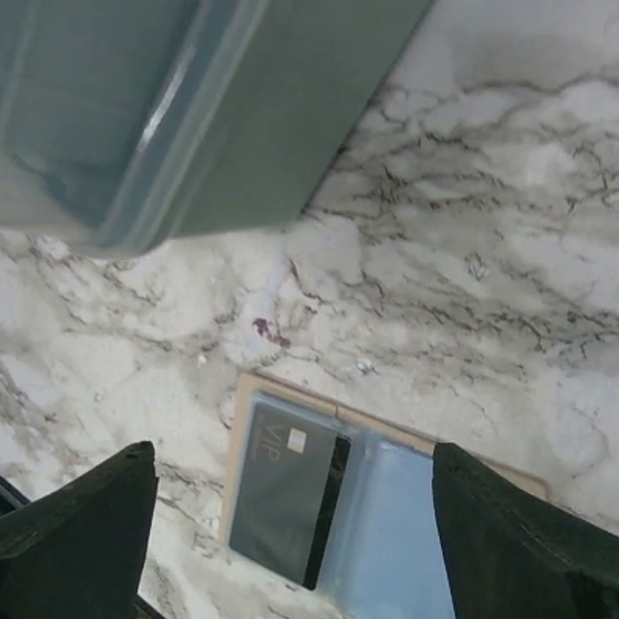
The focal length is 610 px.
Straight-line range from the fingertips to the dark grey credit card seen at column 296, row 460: 5.9 in.
